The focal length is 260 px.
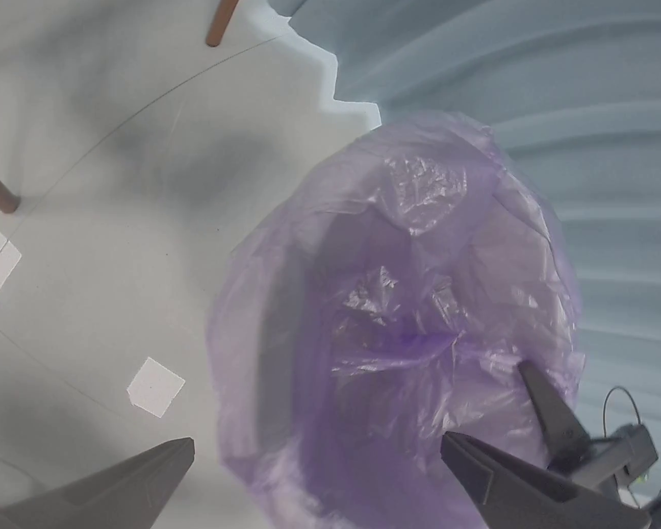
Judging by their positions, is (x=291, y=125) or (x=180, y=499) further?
(x=291, y=125)

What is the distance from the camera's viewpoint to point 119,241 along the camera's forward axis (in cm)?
30.0

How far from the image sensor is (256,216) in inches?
17.09

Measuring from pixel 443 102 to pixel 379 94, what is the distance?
0.138 m

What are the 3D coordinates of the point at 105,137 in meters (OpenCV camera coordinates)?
(-0.313, -0.197, 0.291)

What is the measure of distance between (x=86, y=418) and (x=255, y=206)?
1.357 ft

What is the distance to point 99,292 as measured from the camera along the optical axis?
27.5 cm

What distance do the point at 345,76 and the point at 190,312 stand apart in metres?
0.550

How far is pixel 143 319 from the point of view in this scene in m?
0.309

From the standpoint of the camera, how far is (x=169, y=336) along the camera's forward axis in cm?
32.9

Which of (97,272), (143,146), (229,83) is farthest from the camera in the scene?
(229,83)

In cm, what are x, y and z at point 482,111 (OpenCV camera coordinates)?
(28.7, -29.6, 44.2)

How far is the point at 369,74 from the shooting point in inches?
18.12

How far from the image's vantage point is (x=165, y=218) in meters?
0.343

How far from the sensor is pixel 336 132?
56.2cm

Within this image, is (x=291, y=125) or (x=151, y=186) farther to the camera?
(x=291, y=125)

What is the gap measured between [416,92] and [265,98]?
32.8 centimetres

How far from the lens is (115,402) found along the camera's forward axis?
0.264 meters

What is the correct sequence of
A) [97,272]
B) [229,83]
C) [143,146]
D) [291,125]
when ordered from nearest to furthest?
[97,272] < [143,146] < [229,83] < [291,125]

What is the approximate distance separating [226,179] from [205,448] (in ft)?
1.442

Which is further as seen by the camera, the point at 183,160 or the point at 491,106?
the point at 491,106

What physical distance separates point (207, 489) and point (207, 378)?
0.696ft

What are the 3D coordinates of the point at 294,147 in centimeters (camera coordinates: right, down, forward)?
(-6.5, -22.5, 49.2)
